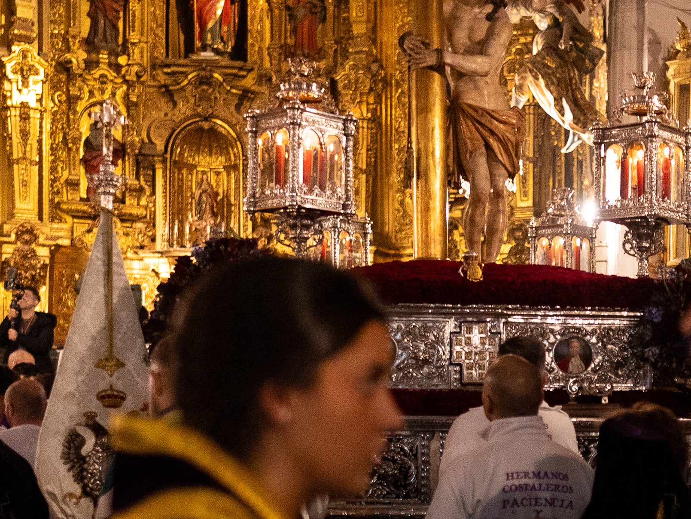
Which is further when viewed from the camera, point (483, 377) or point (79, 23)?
point (79, 23)

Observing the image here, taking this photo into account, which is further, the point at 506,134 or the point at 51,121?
the point at 51,121

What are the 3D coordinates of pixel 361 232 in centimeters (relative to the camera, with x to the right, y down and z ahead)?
(18, -27, 1299)

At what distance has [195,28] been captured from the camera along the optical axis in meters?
20.0

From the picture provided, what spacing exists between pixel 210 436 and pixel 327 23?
60.6ft

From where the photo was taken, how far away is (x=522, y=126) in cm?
1190

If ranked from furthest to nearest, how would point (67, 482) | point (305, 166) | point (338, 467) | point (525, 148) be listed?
point (525, 148) > point (305, 166) > point (67, 482) > point (338, 467)

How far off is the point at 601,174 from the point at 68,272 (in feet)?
35.0

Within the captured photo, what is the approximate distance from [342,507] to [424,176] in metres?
11.4

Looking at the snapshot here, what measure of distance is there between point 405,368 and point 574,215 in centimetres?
631

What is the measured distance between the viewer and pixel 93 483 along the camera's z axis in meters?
5.42

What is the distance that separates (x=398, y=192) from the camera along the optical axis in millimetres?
18837

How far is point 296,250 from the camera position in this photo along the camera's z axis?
10820 mm

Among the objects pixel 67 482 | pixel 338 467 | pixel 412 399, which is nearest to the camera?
pixel 338 467

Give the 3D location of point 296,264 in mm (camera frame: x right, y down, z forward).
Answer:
(-64, 7, 1741)

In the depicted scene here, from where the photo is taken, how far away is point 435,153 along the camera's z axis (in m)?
18.5

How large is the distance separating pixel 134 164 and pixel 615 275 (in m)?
11.9

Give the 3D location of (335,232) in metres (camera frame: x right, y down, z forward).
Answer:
(-0.08, -0.23, 11.63)

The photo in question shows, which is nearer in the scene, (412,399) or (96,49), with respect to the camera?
(412,399)

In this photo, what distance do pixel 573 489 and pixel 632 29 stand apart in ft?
26.4

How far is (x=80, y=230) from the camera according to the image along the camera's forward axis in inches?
760

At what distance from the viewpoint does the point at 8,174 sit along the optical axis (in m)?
19.4

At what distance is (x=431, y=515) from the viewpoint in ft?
16.1
